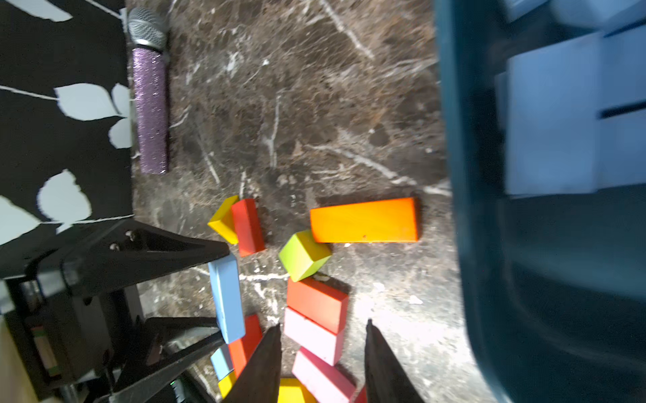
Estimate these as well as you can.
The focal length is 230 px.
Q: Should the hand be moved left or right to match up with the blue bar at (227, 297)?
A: left
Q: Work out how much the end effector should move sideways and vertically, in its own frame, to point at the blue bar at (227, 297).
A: left 67 mm, down 37 mm
